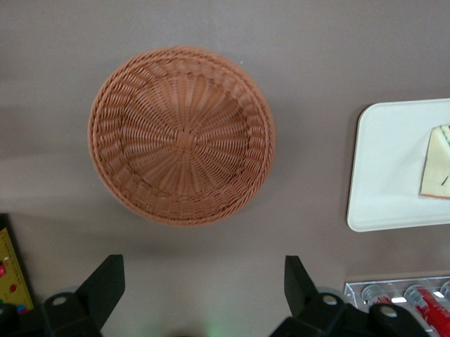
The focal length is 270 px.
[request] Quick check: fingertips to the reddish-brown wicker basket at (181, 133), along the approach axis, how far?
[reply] 32.2 centimeters
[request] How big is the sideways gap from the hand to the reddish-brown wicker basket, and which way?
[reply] left: 6.4 centimeters
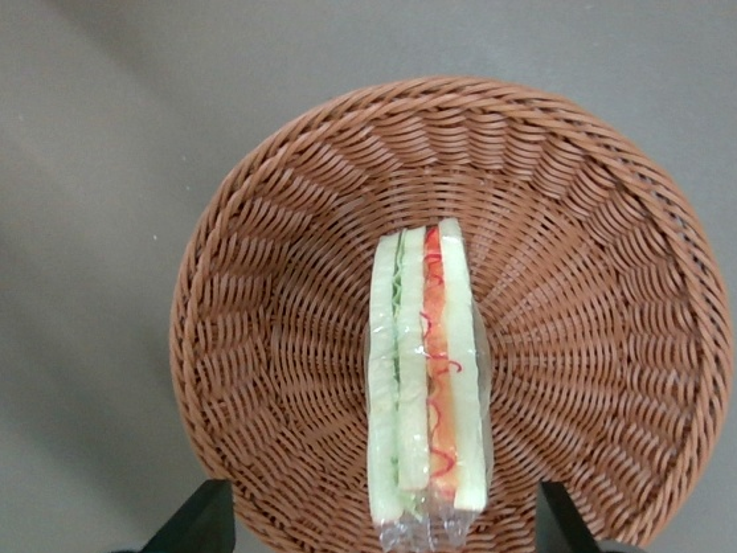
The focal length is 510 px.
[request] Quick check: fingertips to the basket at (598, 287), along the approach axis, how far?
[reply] 13.9 centimeters
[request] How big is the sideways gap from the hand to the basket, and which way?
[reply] right: 11.1 centimeters
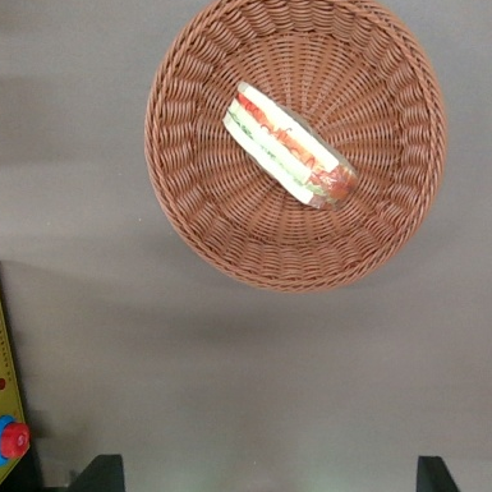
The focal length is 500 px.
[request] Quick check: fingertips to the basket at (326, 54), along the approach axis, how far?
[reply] 37.1 centimeters
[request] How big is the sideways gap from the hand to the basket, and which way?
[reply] right: 2.9 centimeters
